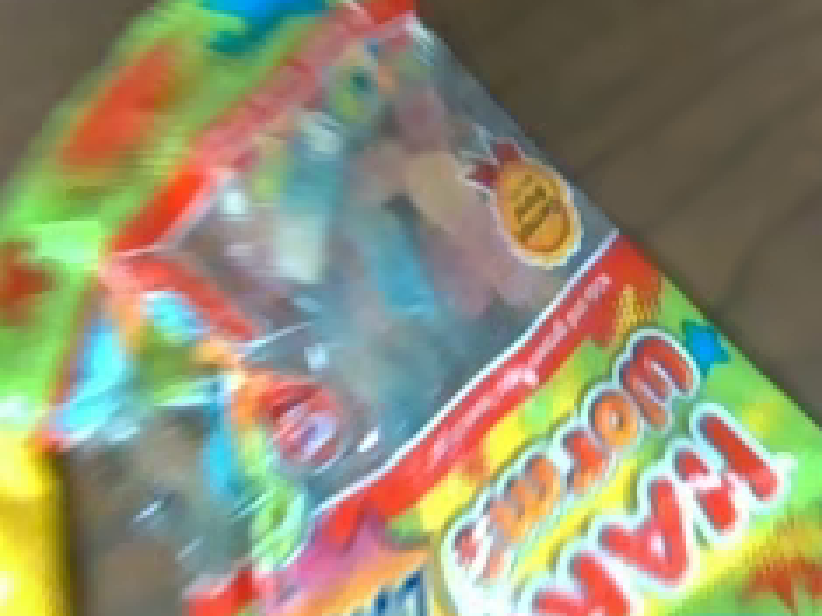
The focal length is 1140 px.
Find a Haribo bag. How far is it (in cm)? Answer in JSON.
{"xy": [522, 523], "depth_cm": 22.3}
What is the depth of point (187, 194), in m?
0.233
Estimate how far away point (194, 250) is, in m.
0.230
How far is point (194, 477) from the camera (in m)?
0.225
